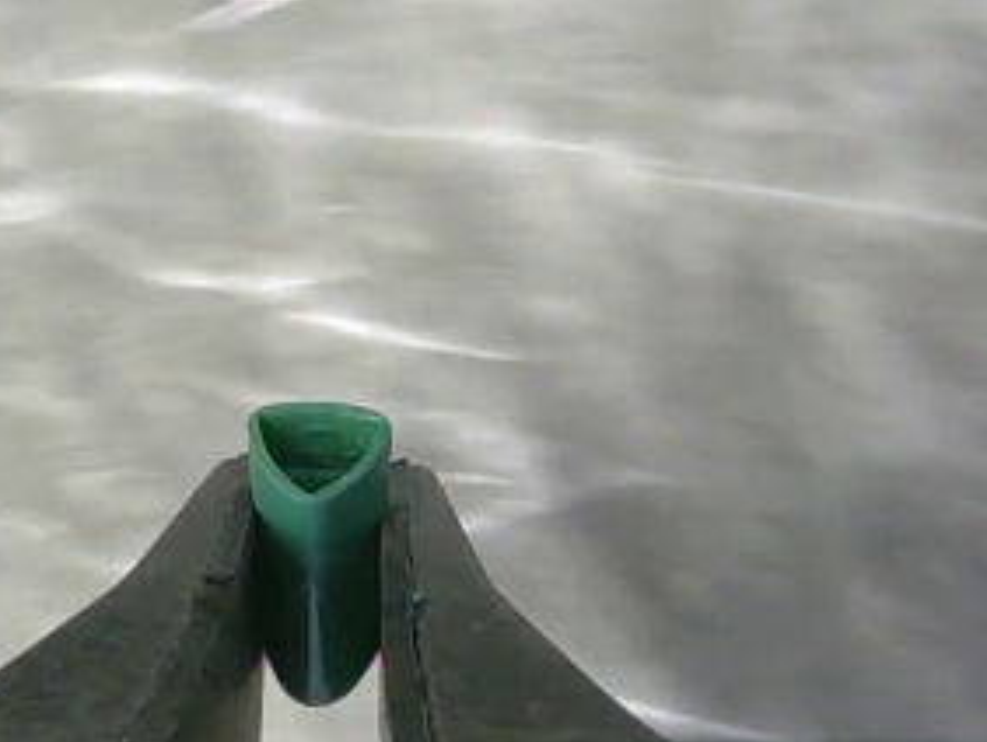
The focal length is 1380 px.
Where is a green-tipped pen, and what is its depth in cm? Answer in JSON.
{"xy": [320, 456], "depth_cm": 13.3}
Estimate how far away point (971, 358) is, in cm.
16.1
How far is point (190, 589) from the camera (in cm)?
10.5
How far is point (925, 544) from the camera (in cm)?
17.2
